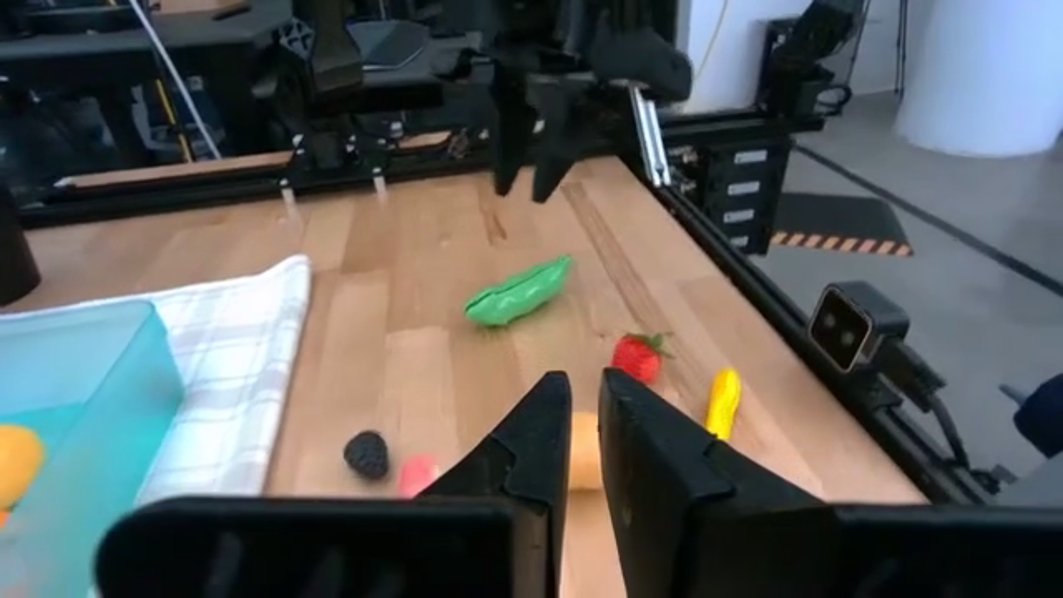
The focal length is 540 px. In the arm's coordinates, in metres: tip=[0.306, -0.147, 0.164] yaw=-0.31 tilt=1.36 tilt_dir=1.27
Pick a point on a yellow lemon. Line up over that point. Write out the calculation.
Yellow lemon: at (20, 441)
Where the gripper would land: below the image
Offset right in the image ~ -0.290 m
Offset up in the image ~ 0.118 m
Image right, in the arm's axes = (cos(yaw), sin(yaw)) = (cos(-0.31), sin(-0.31)) = (0.952, -0.305)
Image up, in the arm's axes = (-sin(yaw), cos(yaw)) = (0.305, 0.952)
Move = offset right * image right + offset up * image up = -0.290 * (0.952, -0.305) + 0.118 * (0.305, 0.952) = (-0.240, 0.201) m
Goal = tip + move = (0.306, -0.147) + (-0.240, 0.201) = (0.066, 0.054) m
Length of the move = sqrt((-0.240)**2 + 0.201**2) = 0.313 m
Lined up already (within 0.02 m)? 0.313 >= 0.02, so no
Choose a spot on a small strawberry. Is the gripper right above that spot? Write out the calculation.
Small strawberry: at (640, 348)
Where the gripper would land: below the image
Offset right in the image ~ 0.049 m
Offset up in the image ~ 0.191 m
Image right, in the arm's axes = (cos(yaw), sin(yaw)) = (cos(-0.31), sin(-0.31)) = (0.952, -0.305)
Image up, in the arm's axes = (-sin(yaw), cos(yaw)) = (0.305, 0.952)
Move = offset right * image right + offset up * image up = 0.049 * (0.952, -0.305) + 0.191 * (0.305, 0.952) = (0.105, 0.167) m
Goal = tip + move = (0.306, -0.147) + (0.105, 0.167) = (0.411, 0.020) m
Length of the move = sqrt(0.105**2 + 0.167**2) = 0.197 m
Lined up (within 0.02 m)? 0.197 >= 0.02, so no
